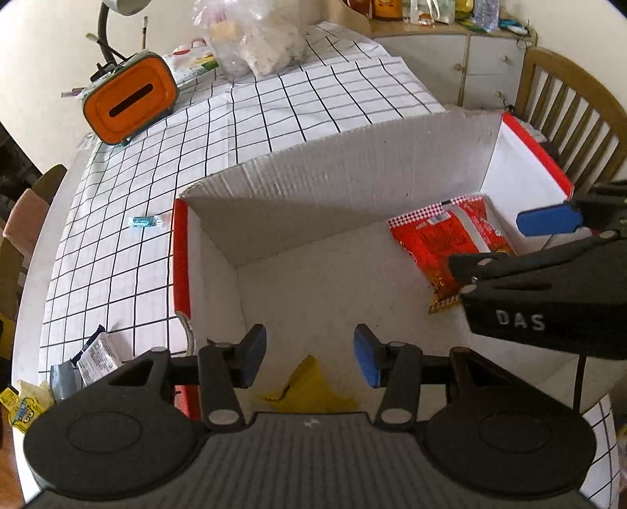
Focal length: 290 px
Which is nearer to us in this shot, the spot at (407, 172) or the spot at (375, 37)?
the spot at (407, 172)
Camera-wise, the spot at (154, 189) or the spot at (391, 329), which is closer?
the spot at (391, 329)
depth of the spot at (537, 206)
0.185 m
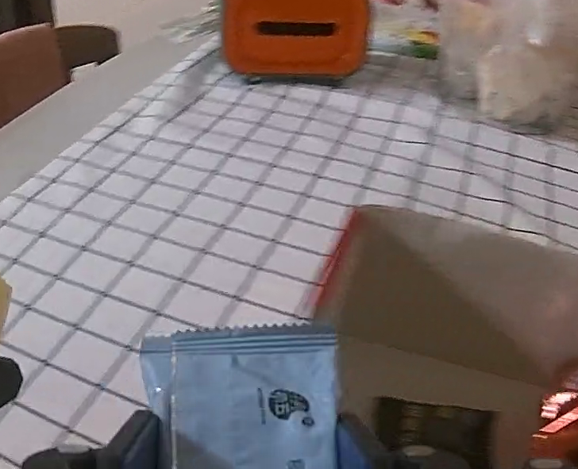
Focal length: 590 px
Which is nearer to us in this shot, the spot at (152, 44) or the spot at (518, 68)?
the spot at (518, 68)
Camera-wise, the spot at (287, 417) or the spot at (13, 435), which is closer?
the spot at (287, 417)
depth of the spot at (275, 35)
0.706 m
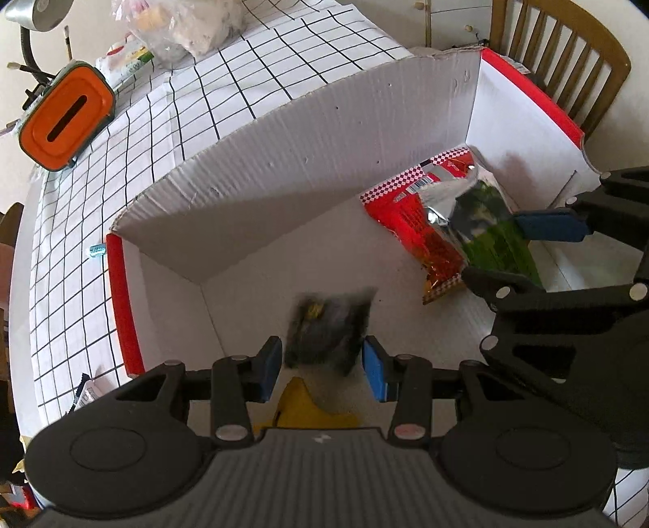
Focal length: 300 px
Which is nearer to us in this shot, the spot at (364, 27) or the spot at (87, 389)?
the spot at (87, 389)
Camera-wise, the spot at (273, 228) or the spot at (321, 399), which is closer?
the spot at (321, 399)
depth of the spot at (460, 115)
0.201 m
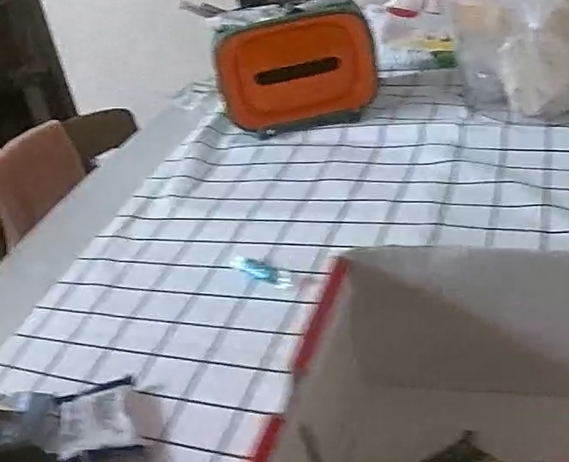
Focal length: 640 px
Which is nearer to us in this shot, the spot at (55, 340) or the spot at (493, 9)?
the spot at (55, 340)
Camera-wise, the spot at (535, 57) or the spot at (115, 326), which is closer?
the spot at (115, 326)
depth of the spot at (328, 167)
0.687 m
